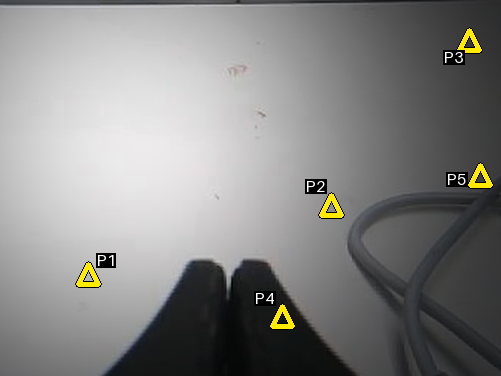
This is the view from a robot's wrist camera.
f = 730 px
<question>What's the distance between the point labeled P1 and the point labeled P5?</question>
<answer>24.5 centimeters</answer>
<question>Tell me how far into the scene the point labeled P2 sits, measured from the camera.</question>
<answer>43.2 centimeters</answer>
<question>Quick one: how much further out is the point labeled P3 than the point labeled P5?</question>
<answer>15.6 centimeters</answer>
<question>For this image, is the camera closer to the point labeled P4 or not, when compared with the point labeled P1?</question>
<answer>yes</answer>
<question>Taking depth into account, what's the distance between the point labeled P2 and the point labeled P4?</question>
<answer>33.8 centimeters</answer>
